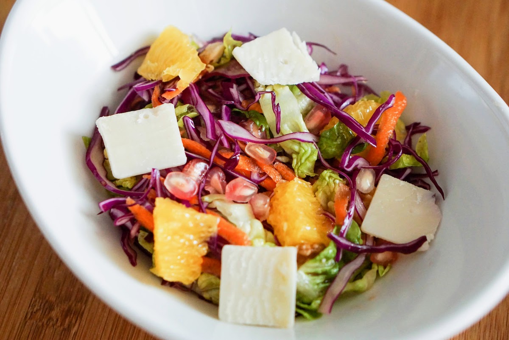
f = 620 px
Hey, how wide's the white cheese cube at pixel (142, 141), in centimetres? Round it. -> 3 cm
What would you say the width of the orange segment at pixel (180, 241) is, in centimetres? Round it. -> 2 cm
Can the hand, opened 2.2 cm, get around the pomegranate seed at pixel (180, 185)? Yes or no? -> yes
